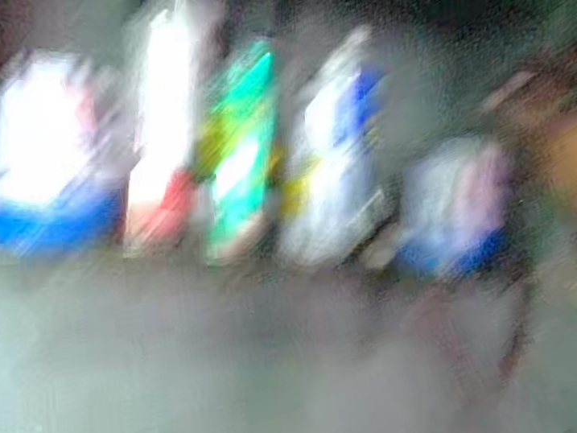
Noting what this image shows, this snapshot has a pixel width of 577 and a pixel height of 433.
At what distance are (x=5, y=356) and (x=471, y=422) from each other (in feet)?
1.798

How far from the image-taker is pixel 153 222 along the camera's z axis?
0.432 metres

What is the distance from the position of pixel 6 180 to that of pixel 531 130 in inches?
15.16

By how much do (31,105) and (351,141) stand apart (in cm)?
24.2

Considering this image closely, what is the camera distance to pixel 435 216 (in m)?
0.487

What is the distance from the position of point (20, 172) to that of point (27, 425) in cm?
29.9

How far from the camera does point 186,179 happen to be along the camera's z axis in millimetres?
431

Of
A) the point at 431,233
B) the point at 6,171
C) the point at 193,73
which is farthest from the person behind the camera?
the point at 431,233

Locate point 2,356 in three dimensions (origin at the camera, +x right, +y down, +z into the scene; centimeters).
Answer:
(-26.5, 13.0, 48.7)

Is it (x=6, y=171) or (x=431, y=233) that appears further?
(x=431, y=233)

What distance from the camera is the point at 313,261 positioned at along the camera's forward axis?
1.514 feet

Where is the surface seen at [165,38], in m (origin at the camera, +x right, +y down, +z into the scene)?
(-0.103, -0.150, 0.438)

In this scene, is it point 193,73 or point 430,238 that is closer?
point 193,73

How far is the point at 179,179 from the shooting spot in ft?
1.414

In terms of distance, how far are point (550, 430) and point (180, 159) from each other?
1.666 feet

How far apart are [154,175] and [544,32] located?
32.9cm

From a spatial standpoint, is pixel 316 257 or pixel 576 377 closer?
pixel 316 257

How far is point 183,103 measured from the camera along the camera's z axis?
0.442m

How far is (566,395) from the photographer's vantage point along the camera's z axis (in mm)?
531

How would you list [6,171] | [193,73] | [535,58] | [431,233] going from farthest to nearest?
[431,233]
[193,73]
[535,58]
[6,171]

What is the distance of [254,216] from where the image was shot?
453 mm

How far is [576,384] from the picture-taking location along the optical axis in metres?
0.510

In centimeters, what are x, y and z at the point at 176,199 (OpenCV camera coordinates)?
(-9.3, -1.4, 43.3)
